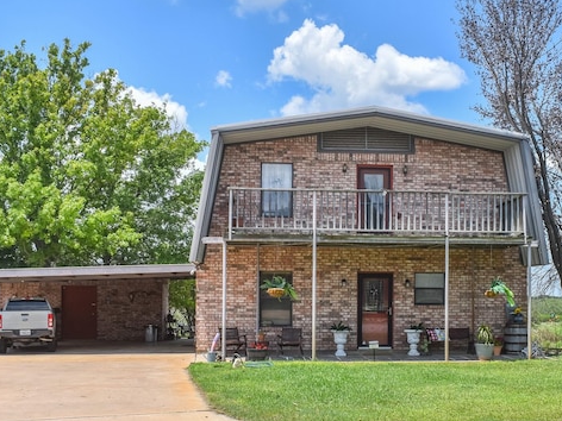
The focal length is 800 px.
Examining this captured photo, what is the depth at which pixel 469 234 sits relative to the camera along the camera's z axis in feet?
56.9

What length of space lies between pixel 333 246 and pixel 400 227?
1.60 metres

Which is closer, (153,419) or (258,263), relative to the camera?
(153,419)

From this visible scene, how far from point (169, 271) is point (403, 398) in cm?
1030

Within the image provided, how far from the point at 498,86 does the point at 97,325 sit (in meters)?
15.1

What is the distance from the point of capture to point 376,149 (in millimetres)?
18832

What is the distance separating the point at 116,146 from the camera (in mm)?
29067

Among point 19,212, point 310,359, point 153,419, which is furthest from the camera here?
point 19,212

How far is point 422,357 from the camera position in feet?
57.9

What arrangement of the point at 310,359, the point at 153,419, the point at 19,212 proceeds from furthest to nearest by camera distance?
the point at 19,212
the point at 310,359
the point at 153,419

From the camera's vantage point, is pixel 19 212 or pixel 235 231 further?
pixel 19 212

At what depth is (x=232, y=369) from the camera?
14.8 meters

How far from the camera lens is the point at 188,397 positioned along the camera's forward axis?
11.6 m

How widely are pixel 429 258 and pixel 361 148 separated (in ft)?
10.2

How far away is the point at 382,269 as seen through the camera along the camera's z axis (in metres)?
18.8

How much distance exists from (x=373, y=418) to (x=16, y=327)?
12.8 meters

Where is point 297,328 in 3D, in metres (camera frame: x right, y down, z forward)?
(0.37, 2.72, 18.23)

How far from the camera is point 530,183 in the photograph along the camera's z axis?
701 inches

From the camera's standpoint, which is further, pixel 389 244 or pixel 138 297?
pixel 138 297

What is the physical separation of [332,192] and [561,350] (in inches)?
304

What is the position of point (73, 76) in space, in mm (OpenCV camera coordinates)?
(-8092, -5223, 31355)

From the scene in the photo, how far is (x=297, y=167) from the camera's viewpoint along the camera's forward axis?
18.7 metres

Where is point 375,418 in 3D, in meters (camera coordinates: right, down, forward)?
(1.12, 2.46, 9.38)
